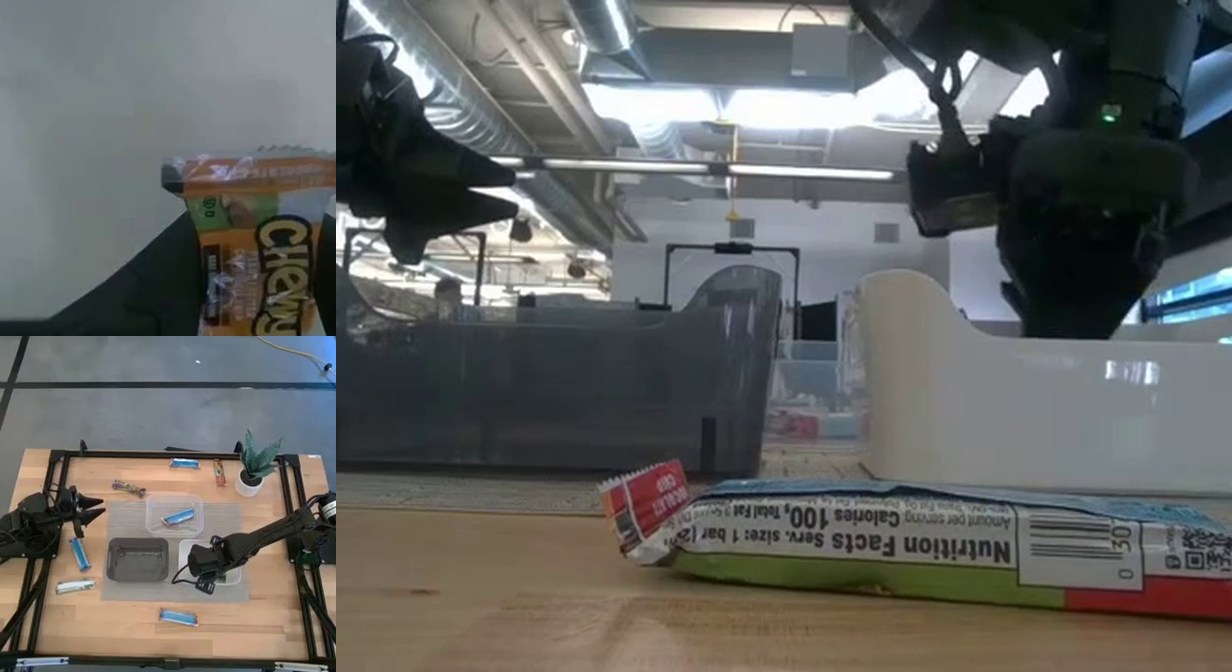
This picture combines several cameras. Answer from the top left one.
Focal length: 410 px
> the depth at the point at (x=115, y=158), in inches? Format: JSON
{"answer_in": 5.1}
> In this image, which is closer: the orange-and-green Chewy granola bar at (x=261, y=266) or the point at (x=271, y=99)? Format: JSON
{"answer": "orange-and-green Chewy granola bar at (x=261, y=266)"}
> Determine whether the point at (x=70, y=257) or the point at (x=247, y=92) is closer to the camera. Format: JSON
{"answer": "point at (x=247, y=92)"}
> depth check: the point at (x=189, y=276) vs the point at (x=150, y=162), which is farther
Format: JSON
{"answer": "point at (x=150, y=162)"}
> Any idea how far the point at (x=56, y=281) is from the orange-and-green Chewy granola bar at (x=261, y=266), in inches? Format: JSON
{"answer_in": 3.1}
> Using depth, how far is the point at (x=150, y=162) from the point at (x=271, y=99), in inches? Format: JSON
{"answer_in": 1.6}
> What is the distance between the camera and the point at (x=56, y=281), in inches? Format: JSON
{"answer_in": 5.5}
